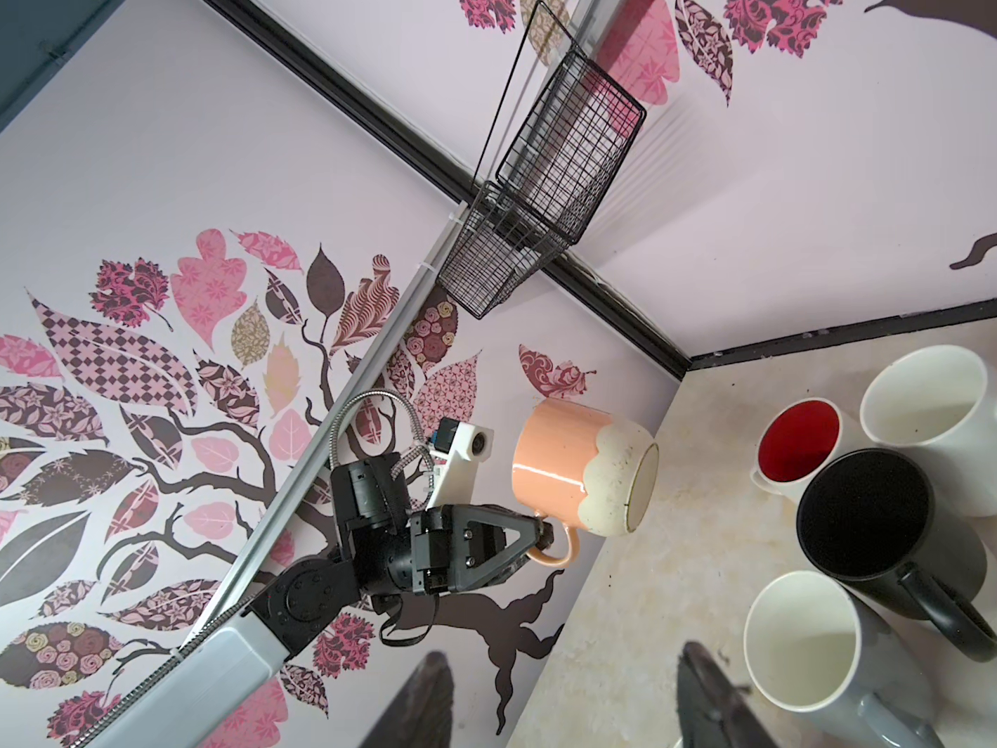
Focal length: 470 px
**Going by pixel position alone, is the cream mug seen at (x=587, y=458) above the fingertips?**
Yes.

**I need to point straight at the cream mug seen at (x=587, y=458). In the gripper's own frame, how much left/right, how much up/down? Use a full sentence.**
To line the gripper up with the cream mug seen at (x=587, y=458) in its own frame, it should move 2.2 cm right and 9.5 cm down.

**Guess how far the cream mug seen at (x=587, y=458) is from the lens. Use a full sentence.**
The picture puts the cream mug seen at (x=587, y=458) at a depth of 33.1 cm.

